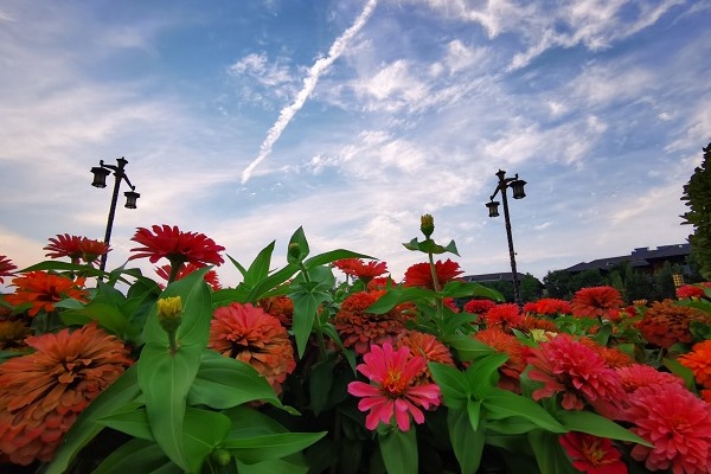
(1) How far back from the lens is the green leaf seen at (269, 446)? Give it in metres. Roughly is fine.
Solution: 0.33 metres
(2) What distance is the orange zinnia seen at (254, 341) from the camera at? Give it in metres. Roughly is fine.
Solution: 0.41 metres
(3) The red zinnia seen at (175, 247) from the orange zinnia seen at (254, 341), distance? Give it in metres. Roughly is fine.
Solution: 0.15 metres
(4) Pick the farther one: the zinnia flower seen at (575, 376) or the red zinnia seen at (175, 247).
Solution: the red zinnia
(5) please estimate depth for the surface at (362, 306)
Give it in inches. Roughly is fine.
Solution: 20 inches
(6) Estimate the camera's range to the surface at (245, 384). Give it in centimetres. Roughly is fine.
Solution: 36 centimetres
